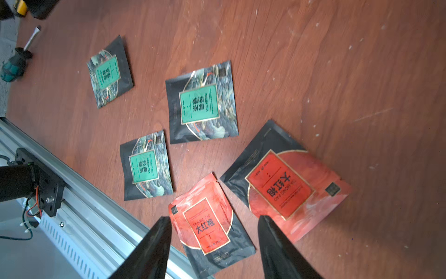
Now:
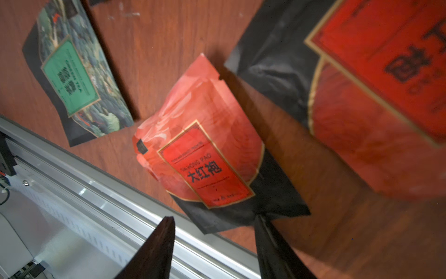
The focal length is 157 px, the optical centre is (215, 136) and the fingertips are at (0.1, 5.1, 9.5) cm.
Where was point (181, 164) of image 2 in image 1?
[194, 221]
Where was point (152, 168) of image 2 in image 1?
[176, 223]
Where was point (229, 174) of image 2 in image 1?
[218, 227]
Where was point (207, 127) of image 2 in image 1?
[209, 201]
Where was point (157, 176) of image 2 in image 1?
[178, 230]
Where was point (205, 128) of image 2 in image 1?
[209, 201]
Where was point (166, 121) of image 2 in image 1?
[191, 197]
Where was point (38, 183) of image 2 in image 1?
[73, 225]
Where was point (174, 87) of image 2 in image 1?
[198, 182]
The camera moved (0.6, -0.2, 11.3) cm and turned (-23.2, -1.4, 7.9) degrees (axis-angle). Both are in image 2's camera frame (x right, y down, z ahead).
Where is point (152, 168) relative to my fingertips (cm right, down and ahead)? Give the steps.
Match in image 1: (176, 223)
Lens distortion: small
With the camera's turn undone = (176, 223) rotated by (23.2, 1.4, -7.9) degrees = (191, 155)
Parallax in x = 191 − 152 = 39 px
Pixels from centre = 191 − 215 = -24 px
Depth = (focal length × move right − pixels from centre × move ahead) / parallax = (157 × 0.6 − (-24) × 11.3) / 39 = (94.2 − (-271.2)) / 39 = 365.4 / 39 = 9.4 cm
Right of the camera = (x − centre x) × depth / focal length = (152 − 215) × 9.4 / 157 = -3.8 cm
Down from the camera = (y − centre y) × depth / focal length = (168 − 136) × 9.4 / 157 = 1.9 cm
Offset = (right, down, depth) − fingertips = (-3.8, 1.9, 9.4) − (0.1, 5.1, 9.5) = (-3.9, -3.2, -0.1) cm
If I closed now, would that point be between the fingertips? no
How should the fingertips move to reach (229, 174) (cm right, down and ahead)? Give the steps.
Match in image 1: (218, 227)
Lens distortion: small, but non-square pixels can throw off triangulation
Estimated depth ≈ 8.4 cm
Right of the camera = (x − centre x) × depth / focal length = (229 − 215) × 8.4 / 157 = 0.7 cm
Down from the camera = (y − centre y) × depth / focal length = (174 − 136) × 8.4 / 157 = 2.0 cm
Offset = (right, down, depth) − fingertips = (0.7, 2.0, 8.4) − (0.1, 5.1, 9.5) = (0.6, -3.1, -1.1) cm
If I closed now, would that point be between the fingertips? no
